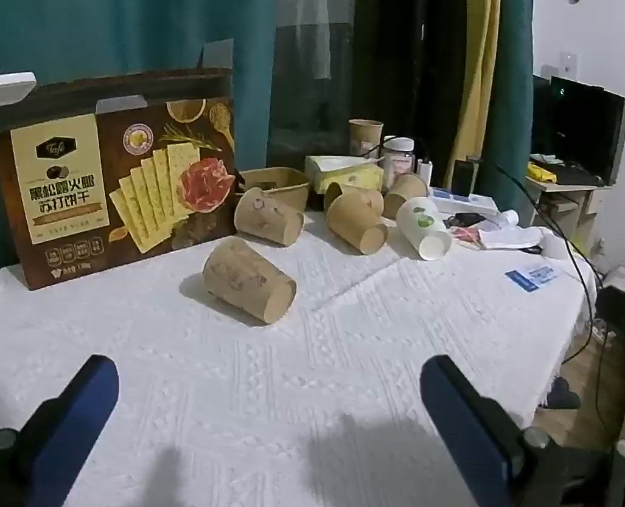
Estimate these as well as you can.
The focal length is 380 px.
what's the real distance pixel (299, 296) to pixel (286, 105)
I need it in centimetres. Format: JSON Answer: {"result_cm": 110.8}
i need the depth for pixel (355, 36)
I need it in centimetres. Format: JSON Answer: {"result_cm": 124.5}
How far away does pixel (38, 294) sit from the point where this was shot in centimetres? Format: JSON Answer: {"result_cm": 38.6}
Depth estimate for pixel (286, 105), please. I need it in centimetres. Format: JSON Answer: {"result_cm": 136.0}
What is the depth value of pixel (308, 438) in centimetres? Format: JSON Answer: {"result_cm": 27.3}
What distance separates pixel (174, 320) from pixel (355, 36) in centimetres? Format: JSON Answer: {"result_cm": 128.2}
